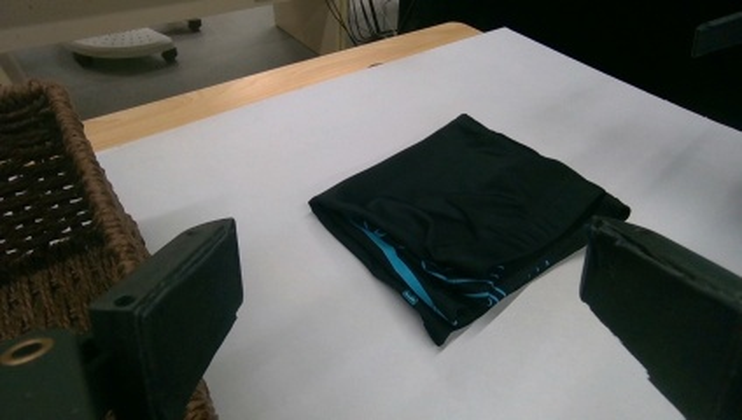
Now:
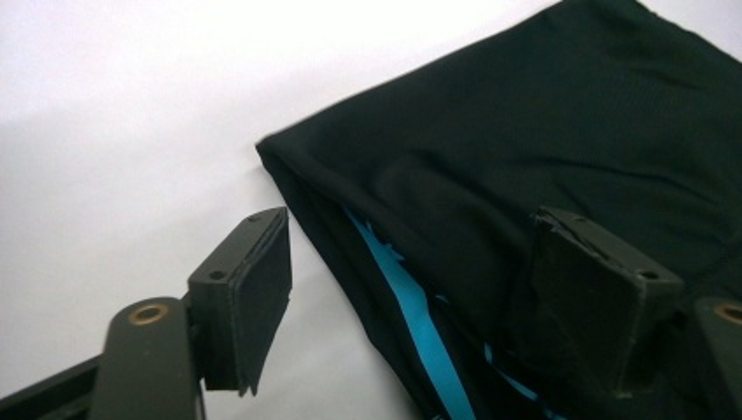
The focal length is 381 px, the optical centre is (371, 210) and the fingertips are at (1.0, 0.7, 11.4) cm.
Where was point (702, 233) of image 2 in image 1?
[513, 213]
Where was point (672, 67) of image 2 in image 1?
[494, 149]
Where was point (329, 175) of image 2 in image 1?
[346, 207]
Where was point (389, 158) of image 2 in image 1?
[371, 198]
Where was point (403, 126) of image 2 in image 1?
[377, 185]
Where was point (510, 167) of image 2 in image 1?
[426, 197]
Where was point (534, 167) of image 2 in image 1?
[437, 196]
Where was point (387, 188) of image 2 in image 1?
[372, 206]
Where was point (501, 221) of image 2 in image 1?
[421, 213]
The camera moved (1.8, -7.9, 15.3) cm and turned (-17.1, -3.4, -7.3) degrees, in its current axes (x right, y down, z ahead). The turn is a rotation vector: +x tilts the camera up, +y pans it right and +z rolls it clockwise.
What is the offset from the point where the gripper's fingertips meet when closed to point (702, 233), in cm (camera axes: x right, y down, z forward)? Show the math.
Same point in image 1: (513, 213)
Lens distortion: small
Corrected for the turn = (513, 213) rotated by (17.1, 3.4, 7.3) degrees = (551, 116)
Parallax in x = 551 - 702 = -151 px
Pixels from centre = 551 - 371 = 180 px
Depth = (focal length * move right - pixels from centre * move ahead) / parallax = (381 * 1.8 - 180 * 15.3) / (-151) = (685.8 - 2754) / (-151) = -2068.2 / (-151) = 13.7 cm
Right of the camera ~ 12.1 cm
Down from the camera ~ 0.8 cm
From the fingertips = (right, down, depth) - fingertips = (12.1, 0.8, 13.7) - (1.0, 0.7, 11.4) = (11.1, 0.1, 2.3) cm
If I closed now, would that point be between the fingertips? no
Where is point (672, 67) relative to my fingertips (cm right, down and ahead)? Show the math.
Same point in image 1: (494, 149)
Lens distortion: small
Corrected for the turn = (494, 149) rotated by (17.1, 3.4, 7.3) degrees = (548, 40)
Parallax in x = 548 - 672 = -124 px
Pixels from centre = 548 - 371 = 177 px
Depth = (focal length * move right - pixels from centre * move ahead) / parallax = (381 * 1.8 - 177 * 15.3) / (-124) = (685.8 - 2708.1) / (-124) = -2022.3 / (-124) = 16.3 cm
Right of the camera = (x - centre x) * depth / focal length = (672 - 371) * 16.3 / 381 = 12.9 cm
Down from the camera = (y - centre y) * depth / focal length = (67 - 210) * 16.3 / 381 = -6.1 cm
From the fingertips = (right, down, depth) - fingertips = (12.9, -6.1, 16.3) - (1.0, 0.7, 11.4) = (11.9, -6.8, 4.9) cm
If I closed now, would that point be between the fingertips? no
